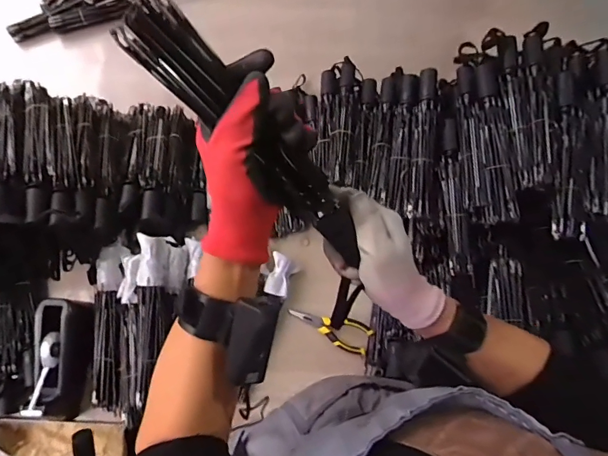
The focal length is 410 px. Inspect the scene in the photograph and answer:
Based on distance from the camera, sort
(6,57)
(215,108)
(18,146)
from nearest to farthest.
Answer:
1. (215,108)
2. (18,146)
3. (6,57)

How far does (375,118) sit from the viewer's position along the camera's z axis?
81.6 centimetres

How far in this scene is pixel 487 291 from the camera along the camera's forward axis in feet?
2.366

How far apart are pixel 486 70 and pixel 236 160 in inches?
24.41

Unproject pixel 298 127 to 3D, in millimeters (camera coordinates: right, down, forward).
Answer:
(-5, -77, 316)

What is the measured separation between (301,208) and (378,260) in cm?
7.9

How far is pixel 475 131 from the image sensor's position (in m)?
0.731

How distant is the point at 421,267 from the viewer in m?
0.795

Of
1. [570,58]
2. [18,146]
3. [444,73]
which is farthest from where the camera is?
[444,73]

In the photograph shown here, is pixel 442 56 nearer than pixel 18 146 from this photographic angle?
No

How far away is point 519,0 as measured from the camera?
3.889ft

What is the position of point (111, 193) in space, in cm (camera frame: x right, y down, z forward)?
(-35.7, -6.5, 74.0)

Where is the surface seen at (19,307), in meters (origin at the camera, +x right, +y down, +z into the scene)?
(-0.529, 0.148, 0.729)

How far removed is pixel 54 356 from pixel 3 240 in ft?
0.794

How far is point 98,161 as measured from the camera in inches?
29.55

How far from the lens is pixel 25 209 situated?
2.123 ft

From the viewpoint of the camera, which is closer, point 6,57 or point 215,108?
point 215,108

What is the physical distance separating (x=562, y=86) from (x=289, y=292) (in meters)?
0.582

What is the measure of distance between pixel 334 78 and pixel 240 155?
631mm

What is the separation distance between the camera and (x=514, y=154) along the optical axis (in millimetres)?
700

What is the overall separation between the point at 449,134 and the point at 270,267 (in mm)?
409

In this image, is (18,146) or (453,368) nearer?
(453,368)

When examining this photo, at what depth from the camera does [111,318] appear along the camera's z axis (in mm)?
711
